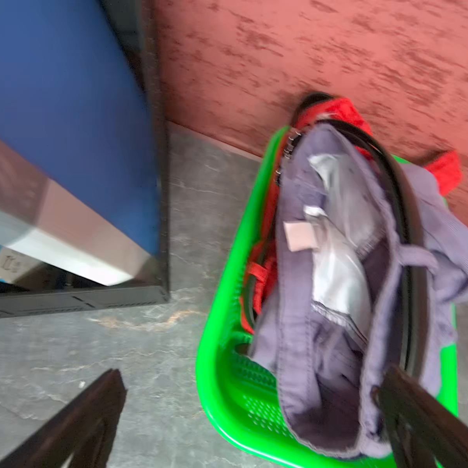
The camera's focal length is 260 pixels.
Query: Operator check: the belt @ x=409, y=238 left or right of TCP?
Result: Right
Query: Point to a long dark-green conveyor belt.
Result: I can't find the long dark-green conveyor belt in this picture.
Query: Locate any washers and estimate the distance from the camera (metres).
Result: I can't tell, because I don't see any washers.
